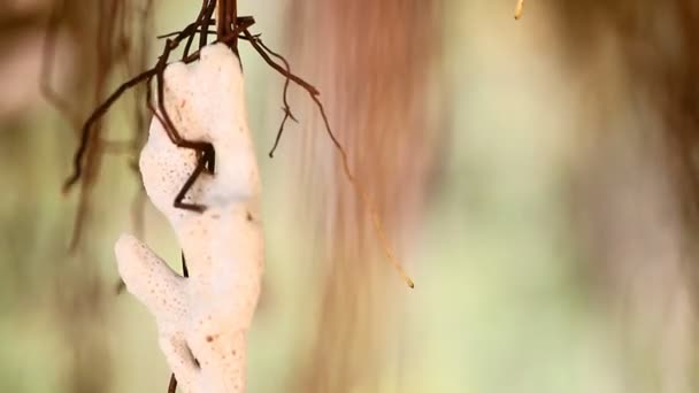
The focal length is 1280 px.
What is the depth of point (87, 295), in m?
0.502
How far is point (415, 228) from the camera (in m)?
0.476
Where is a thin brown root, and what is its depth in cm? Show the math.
Location: (339, 149)
Opposite edges: (245, 30), (413, 287)
Span in the image = √((413 − 245)² + (287 − 30)²) = 307 px
True span ≈ 10.0 cm
Depth = focal length × true span ÷ span in the image = 1280 × 10.0 ÷ 307 = 41.7 cm
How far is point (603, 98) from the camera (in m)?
0.466
